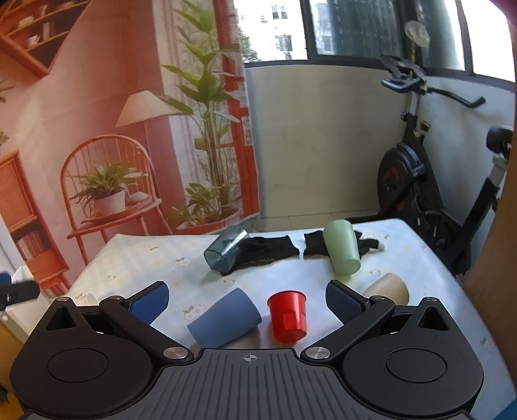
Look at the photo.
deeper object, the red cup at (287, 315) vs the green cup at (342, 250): The green cup.
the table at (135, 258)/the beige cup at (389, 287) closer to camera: The beige cup.
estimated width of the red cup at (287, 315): 2.1in.
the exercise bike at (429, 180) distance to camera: 33.0in.
